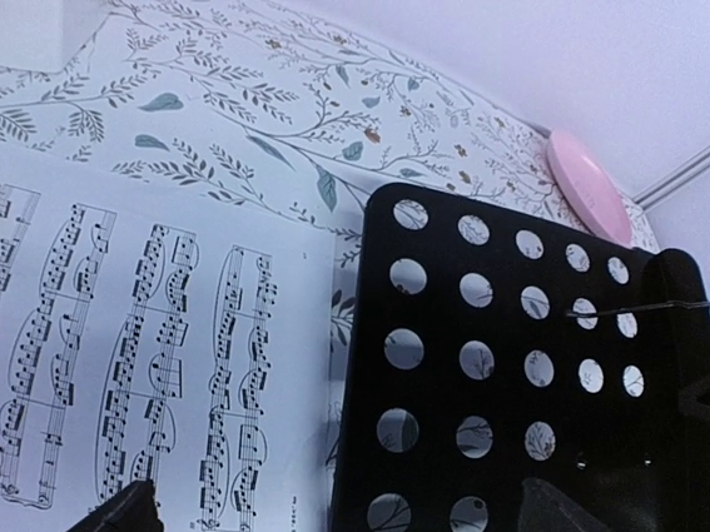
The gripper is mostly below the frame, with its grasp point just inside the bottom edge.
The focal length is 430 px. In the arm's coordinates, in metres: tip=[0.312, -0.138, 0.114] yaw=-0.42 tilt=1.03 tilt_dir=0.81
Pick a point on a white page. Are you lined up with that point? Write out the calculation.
White page: pixel (139, 324)
Where the gripper would land, going straight down: (226, 504)
Error right in the image ~ -0.052 m
Error up in the image ~ 0.081 m
Image right, in the arm's axes = (cos(yaw), sin(yaw)) = (cos(-0.42), sin(-0.42)) = (0.913, -0.408)
Image up, in the arm's axes = (-sin(yaw), cos(yaw)) = (0.408, 0.913)
Move = error right * image right + error up * image up = -0.052 * (0.913, -0.408) + 0.081 * (0.408, 0.913) = (-0.014, 0.095) m
New position = tip + move = (0.312, -0.138) + (-0.014, 0.095) = (0.298, -0.043) m
Distance to move = sqrt((-0.014)**2 + 0.095**2) = 0.096 m
Lined up (within 0.02 m)? 0.096 >= 0.02, so no
